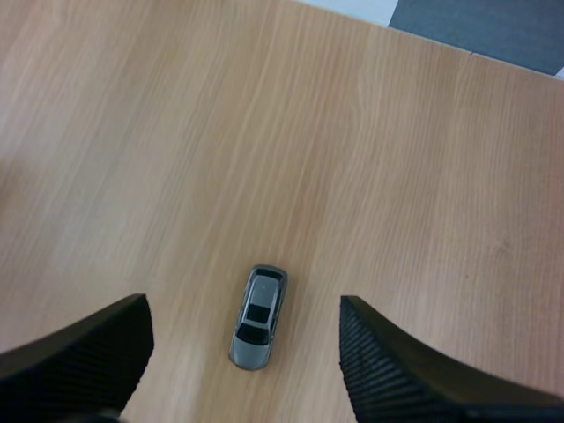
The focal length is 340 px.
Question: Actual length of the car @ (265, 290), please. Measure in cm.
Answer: Somewhere around 6.8 cm.

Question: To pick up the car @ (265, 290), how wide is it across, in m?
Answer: Probably around 0.025 m.

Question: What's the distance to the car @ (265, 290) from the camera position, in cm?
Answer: 22.2 cm.

